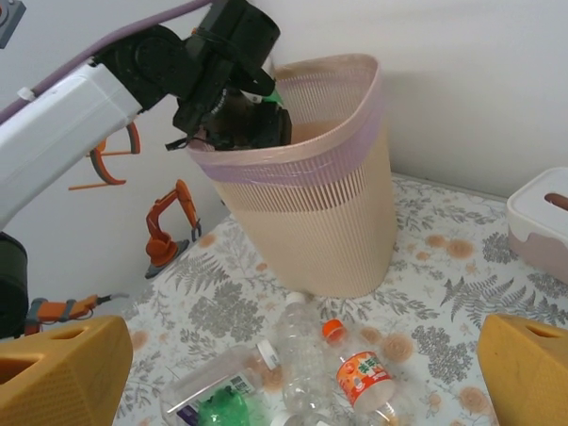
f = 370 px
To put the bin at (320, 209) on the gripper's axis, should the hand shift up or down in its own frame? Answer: Down
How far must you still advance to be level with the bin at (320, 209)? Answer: ~329 mm
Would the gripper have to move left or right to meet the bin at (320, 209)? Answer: Right
